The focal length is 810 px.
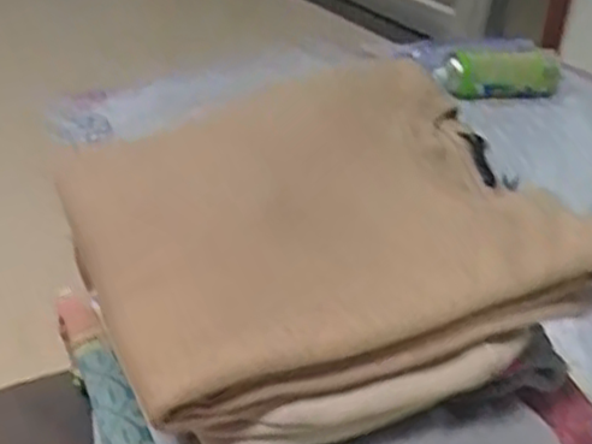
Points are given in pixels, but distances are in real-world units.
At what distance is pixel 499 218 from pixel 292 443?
0.21m

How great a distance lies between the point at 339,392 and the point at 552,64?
112.3 centimetres

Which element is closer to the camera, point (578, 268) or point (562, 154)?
point (578, 268)

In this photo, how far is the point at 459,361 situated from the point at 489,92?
37.98 inches

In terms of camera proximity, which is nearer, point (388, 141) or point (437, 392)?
point (437, 392)

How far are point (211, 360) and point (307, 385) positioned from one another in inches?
2.46

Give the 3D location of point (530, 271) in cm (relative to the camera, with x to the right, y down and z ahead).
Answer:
(14.2, 3.0, 50.4)

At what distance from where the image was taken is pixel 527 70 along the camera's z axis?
1.43m

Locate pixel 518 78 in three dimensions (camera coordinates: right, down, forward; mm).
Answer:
(377, -244, 1416)

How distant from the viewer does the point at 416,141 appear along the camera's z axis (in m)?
0.61

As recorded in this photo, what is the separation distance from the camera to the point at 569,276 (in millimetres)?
512

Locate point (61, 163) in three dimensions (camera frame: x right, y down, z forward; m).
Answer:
(-0.196, -0.049, 0.666)

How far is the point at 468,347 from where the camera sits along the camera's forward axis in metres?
0.50

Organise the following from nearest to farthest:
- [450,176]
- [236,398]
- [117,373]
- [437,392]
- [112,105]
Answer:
[236,398] < [437,392] < [450,176] < [117,373] < [112,105]

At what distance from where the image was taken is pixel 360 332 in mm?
469

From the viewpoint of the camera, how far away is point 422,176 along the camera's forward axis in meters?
0.58

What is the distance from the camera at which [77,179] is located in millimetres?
703

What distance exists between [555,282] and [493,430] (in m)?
0.11

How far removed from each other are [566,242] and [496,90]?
92.4 centimetres

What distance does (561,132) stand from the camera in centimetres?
134.8

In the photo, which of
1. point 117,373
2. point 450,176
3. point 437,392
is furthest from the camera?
point 117,373

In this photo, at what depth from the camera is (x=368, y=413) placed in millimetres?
485
